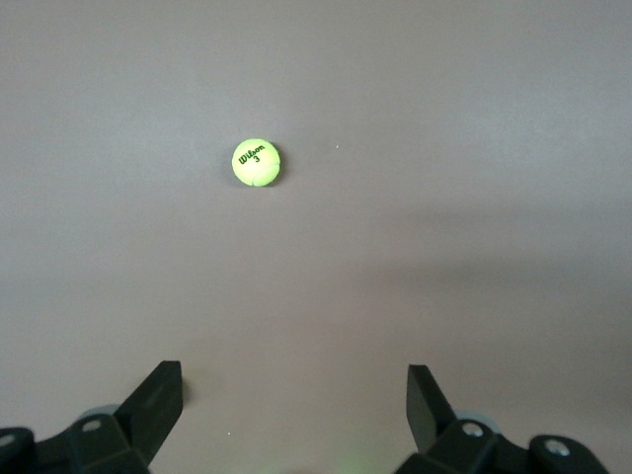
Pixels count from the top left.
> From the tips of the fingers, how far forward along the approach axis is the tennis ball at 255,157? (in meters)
0.384 meters
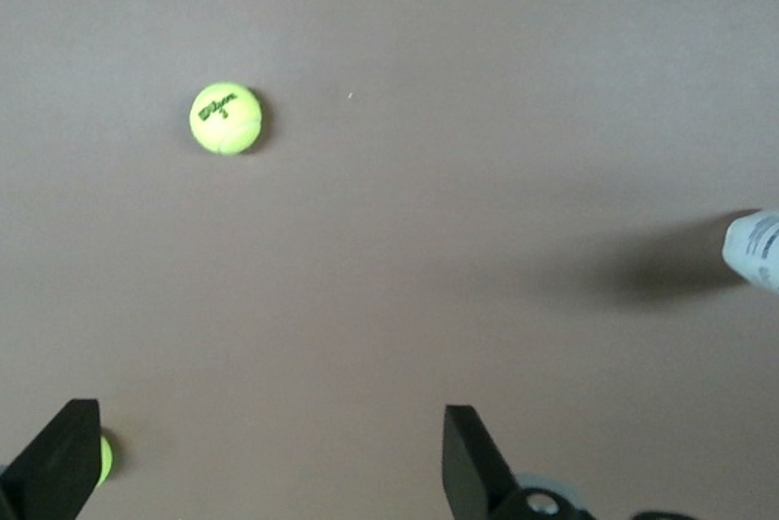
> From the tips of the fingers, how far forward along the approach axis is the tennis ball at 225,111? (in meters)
0.391 meters
